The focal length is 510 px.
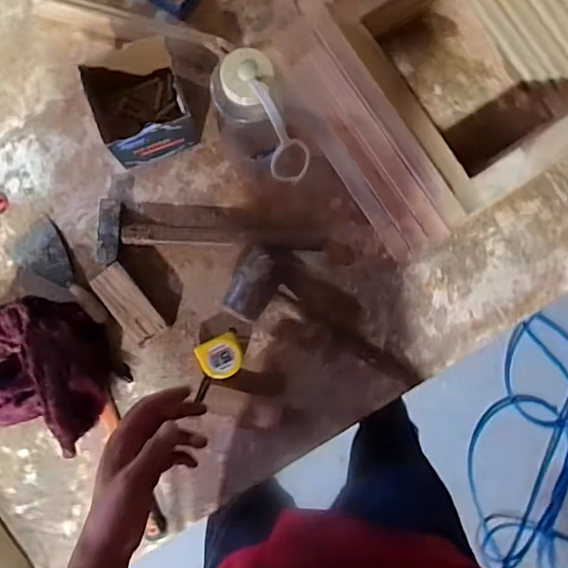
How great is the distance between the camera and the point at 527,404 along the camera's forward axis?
5.233 feet

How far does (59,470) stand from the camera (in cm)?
77.8

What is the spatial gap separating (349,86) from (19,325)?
582 millimetres

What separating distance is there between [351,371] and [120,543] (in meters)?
0.460

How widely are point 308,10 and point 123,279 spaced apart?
18.76 inches

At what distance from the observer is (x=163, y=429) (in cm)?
49.0

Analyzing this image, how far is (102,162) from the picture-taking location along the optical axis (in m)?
0.847

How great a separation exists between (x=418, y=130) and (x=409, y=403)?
969 millimetres

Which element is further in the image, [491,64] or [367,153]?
[491,64]

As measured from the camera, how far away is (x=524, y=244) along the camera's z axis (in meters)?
0.880

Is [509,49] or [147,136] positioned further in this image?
[509,49]

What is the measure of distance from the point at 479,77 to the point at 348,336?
500 mm

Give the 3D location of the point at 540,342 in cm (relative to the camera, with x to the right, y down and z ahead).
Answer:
(80.2, 18.4, 161.6)

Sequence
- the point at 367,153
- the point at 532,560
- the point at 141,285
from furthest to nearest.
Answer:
the point at 532,560, the point at 141,285, the point at 367,153

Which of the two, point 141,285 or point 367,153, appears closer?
point 367,153

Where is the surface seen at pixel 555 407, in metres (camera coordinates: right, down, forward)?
(0.840, 0.381, 1.598)

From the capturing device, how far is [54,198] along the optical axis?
839mm

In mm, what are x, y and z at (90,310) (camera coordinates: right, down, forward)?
(-300, 41, 794)

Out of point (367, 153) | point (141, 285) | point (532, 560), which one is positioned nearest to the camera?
point (367, 153)

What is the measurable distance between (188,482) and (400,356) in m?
0.387

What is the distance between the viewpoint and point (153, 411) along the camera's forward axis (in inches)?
20.21

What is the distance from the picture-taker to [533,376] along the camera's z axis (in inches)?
63.27

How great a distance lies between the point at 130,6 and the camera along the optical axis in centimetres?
87.1
